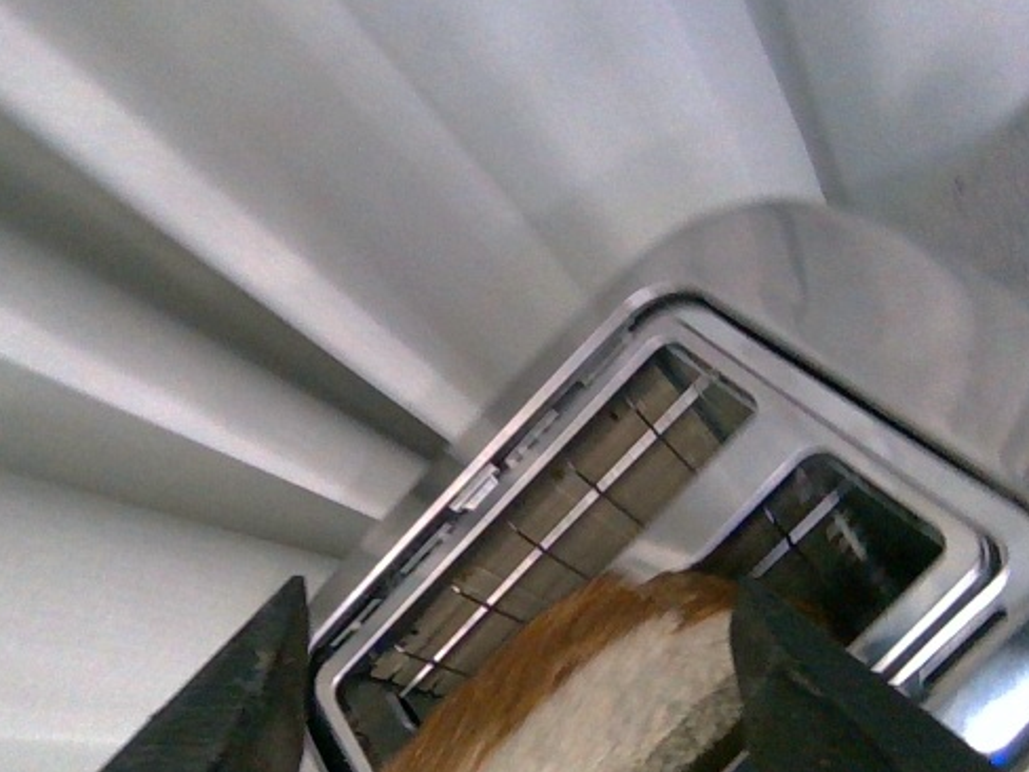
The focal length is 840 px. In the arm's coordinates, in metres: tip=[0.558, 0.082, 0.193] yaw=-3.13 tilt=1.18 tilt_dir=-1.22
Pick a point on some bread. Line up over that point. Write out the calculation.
Bread: at (595, 707)
Spot straight below the gripper: (715, 695)
Gap right in the picture ≈ -0.021 m
Gap up in the picture ≈ -0.001 m
Picture right, in the arm's axes = (cos(yaw), sin(yaw)) = (cos(-3.13), sin(-3.13)) = (-1.000, -0.012)
Picture up, in the arm's axes = (-sin(yaw), cos(yaw)) = (0.012, -1.000)
Move = gap right × picture right + gap up × picture up = -0.021 × (-1.000, -0.012) + (-0.001) × (0.012, -1.000) = (0.021, 0.001) m
New position = tip + move = (0.558, 0.082) + (0.021, 0.001) = (0.579, 0.083) m
Distance to move = √(0.021² + 0.001²) = 0.021 m
Lined up before the move (within 0.02 m)? 0.021 ≥ 0.02, so no
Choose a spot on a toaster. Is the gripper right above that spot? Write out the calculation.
Toaster: at (806, 406)
Spot straight below the gripper: (715, 695)
Gap right in the picture ≈ 0.018 m
Gap up in the picture ≈ 0.073 m
Picture right, in the arm's axes = (cos(yaw), sin(yaw)) = (cos(-3.13), sin(-3.13)) = (-1.000, -0.012)
Picture up, in the arm's axes = (-sin(yaw), cos(yaw)) = (0.012, -1.000)
Move = gap right × picture right + gap up × picture up = 0.018 × (-1.000, -0.012) + 0.073 × (0.012, -1.000) = (-0.017, -0.073) m
New position = tip + move = (0.558, 0.082) + (-0.017, -0.073) = (0.541, 0.009) m
Distance to move = √((-0.017)² + (-0.073)²) = 0.075 m
Lined up (within 0.02 m)? 0.075 ≥ 0.02, so no
